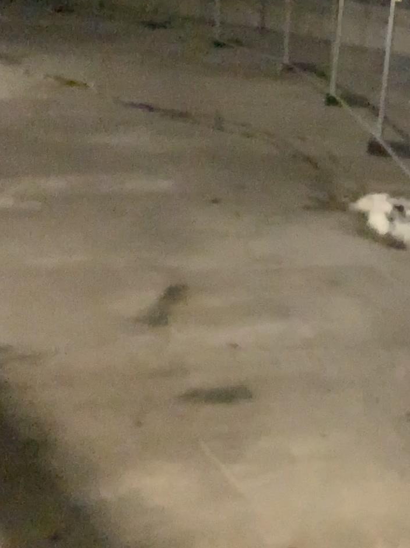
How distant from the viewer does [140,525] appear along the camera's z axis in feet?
12.2

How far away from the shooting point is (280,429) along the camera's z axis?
449 cm

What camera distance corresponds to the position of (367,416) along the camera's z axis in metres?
4.66

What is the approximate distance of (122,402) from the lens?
4.64 m
